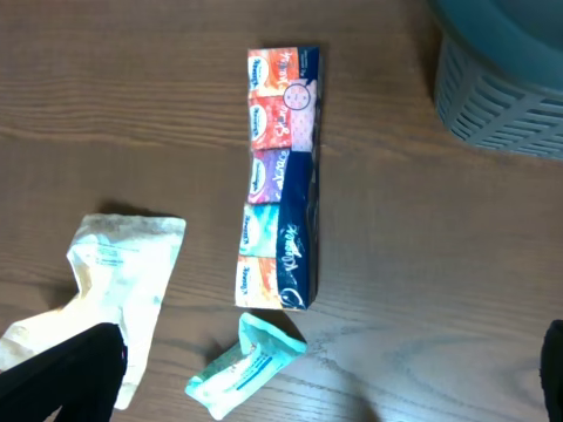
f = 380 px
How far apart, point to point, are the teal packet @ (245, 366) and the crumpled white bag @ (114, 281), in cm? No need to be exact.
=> Best guess: 18 cm.
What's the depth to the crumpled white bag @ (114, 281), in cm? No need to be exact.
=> About 44 cm from the camera.
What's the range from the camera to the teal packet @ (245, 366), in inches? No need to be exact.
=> Looks like 15 in.
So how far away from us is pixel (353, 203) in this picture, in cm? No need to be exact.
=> Estimated at 42 cm.
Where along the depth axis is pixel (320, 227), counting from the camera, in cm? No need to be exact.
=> 43 cm, roughly.
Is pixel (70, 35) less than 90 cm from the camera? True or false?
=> true
